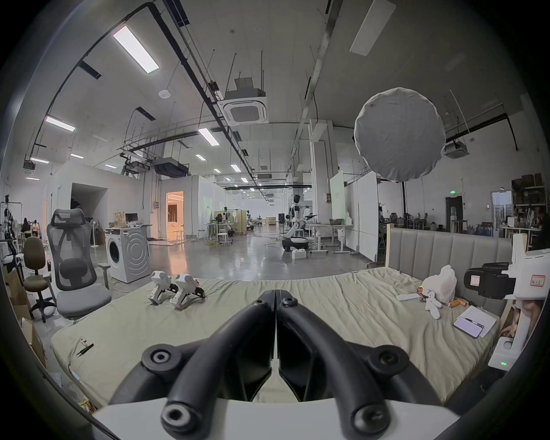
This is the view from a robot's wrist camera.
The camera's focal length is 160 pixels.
1. For this image, determine the depth of the spot at pixel x=285, y=127. Answer in metres. Just the number.
6.47
2. Which is closest to the camera between the spot at pixel x=190, y=112 and the spot at pixel x=302, y=85?
spot at pixel x=302, y=85
3. What's the distance from my viewpoint to the spot at pixel x=396, y=329? Answer in metres. Just the number.
0.45
4. I need to know: is the spot at pixel x=247, y=140 nearer the camera than the spot at pixel x=342, y=244 is? (Y/N)
N.
5. What's the spatial distance between the spot at pixel x=302, y=85 and the spot at pixel x=161, y=146? Answer in metres. Just the number.
6.73
6. Camera distance of the spot at pixel x=161, y=146? Answer in metres. Just the number.
6.06
